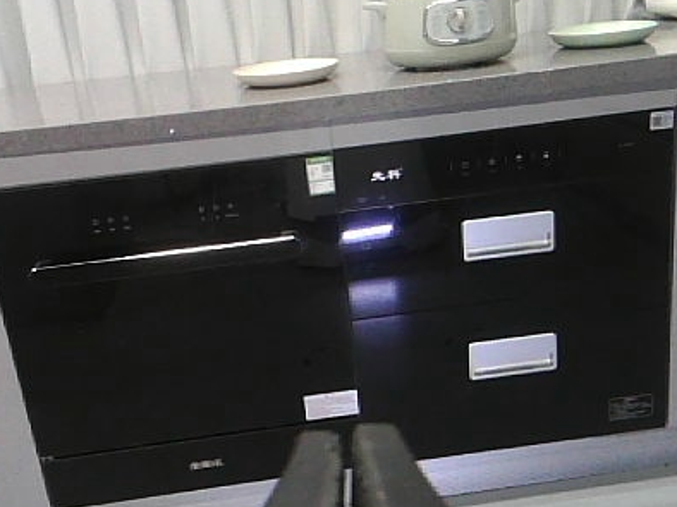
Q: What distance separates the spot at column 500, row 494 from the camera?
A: 168 centimeters
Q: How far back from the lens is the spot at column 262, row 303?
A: 150 centimeters
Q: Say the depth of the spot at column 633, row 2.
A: 200 centimeters
